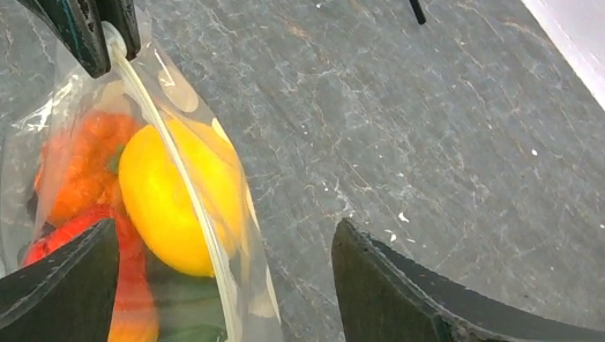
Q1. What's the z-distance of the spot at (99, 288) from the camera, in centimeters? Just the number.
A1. 11.7

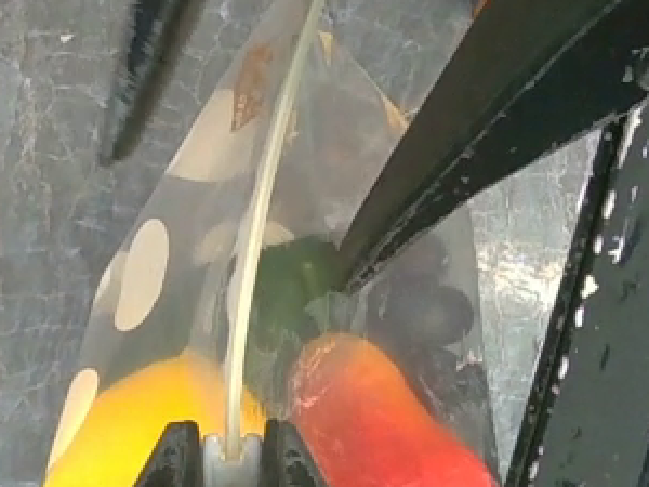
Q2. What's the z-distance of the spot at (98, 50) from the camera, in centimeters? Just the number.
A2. 39.7

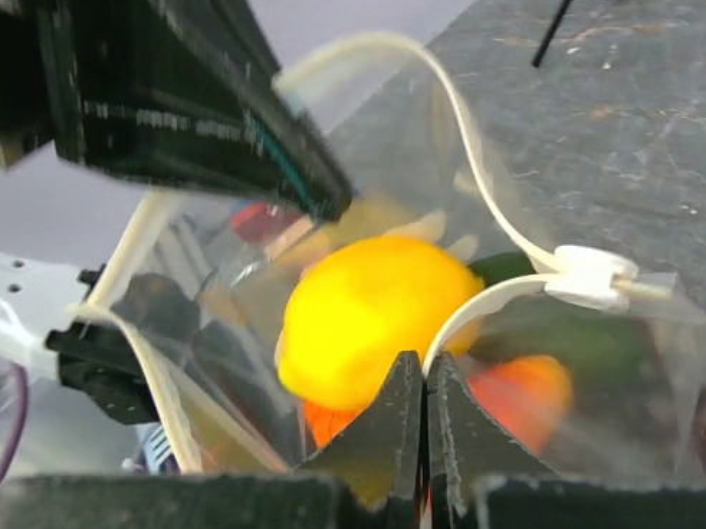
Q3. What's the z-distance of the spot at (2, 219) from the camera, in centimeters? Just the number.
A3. 67.6

